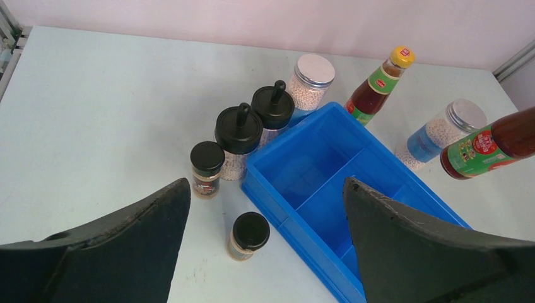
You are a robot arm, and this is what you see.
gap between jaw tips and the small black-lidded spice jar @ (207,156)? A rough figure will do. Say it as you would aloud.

nineteen centimetres

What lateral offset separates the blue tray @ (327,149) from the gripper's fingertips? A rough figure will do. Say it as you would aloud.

eleven centimetres right

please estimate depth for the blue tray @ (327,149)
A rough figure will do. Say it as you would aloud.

forty-nine centimetres

